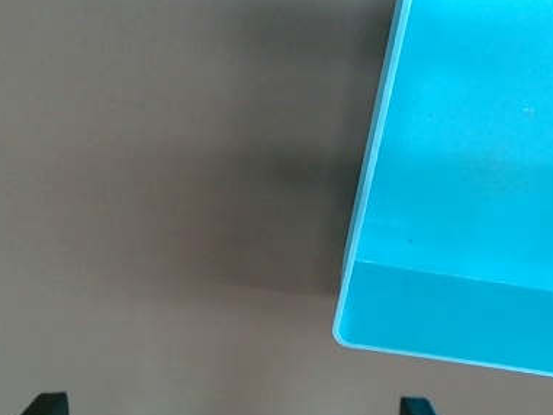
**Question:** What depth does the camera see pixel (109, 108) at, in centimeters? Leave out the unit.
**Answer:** 44.0

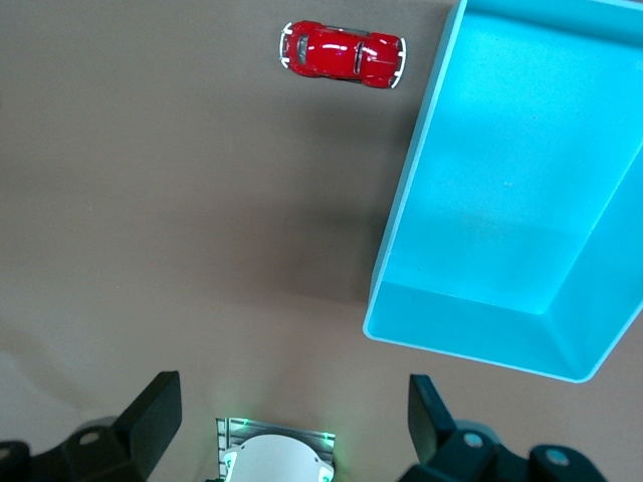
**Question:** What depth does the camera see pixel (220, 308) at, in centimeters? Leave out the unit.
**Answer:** 52.8

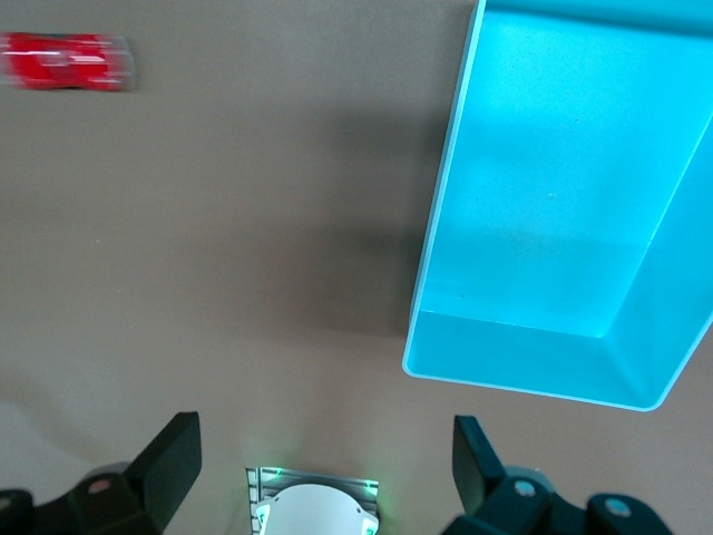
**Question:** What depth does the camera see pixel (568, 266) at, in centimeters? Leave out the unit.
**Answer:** 44.7

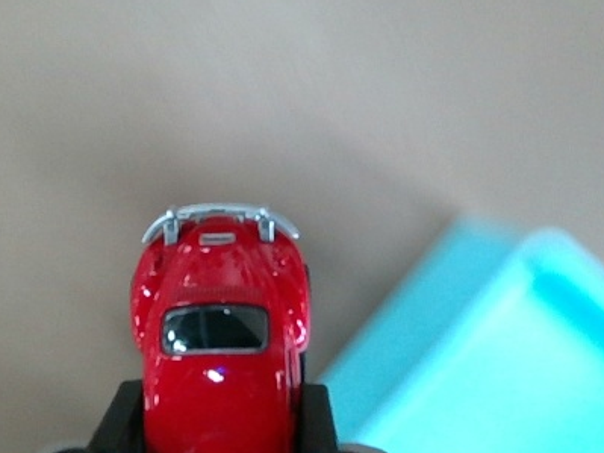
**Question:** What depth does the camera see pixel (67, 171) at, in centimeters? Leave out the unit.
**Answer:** 33.2

